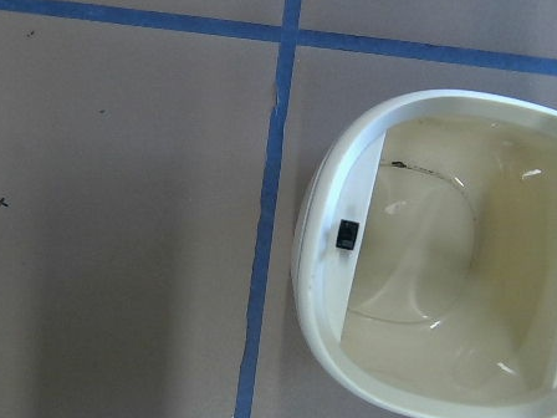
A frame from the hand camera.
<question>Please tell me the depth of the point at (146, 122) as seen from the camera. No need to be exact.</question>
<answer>The depth is 36 centimeters.</answer>
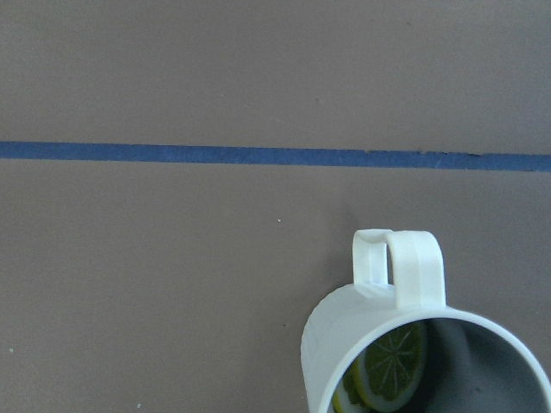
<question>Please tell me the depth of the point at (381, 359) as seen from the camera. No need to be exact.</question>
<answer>The depth is 21 centimeters.</answer>
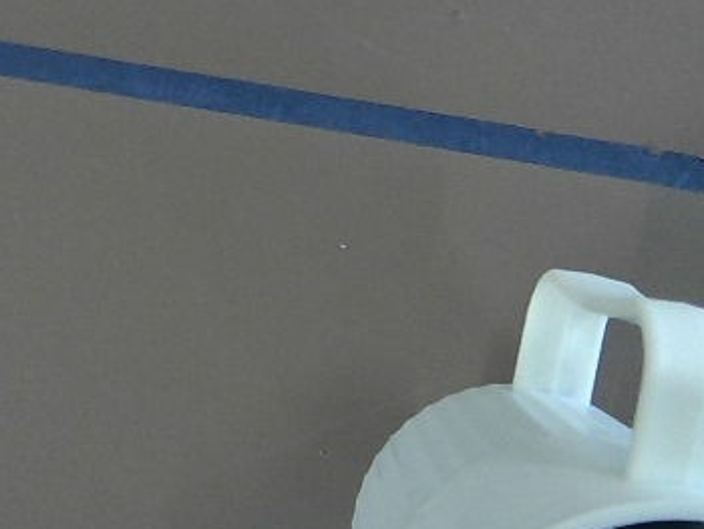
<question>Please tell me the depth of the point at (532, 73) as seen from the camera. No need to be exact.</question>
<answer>The depth is 27 centimeters.</answer>
